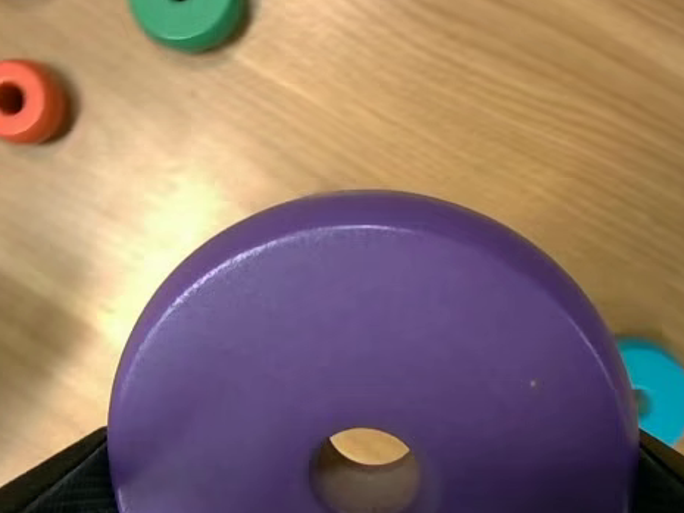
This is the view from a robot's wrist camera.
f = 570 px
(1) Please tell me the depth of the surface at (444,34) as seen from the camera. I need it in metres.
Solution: 0.292 metres or so.
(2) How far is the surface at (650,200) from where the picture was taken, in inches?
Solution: It's about 11.4 inches away.
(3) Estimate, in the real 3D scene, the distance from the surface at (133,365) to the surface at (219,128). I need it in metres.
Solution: Estimated: 0.245 metres.
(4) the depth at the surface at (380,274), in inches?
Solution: The surface at (380,274) sits about 2.9 inches away.
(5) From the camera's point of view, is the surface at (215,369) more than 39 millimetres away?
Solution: yes
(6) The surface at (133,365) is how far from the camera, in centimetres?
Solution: It's roughly 7.9 centimetres from the lens.
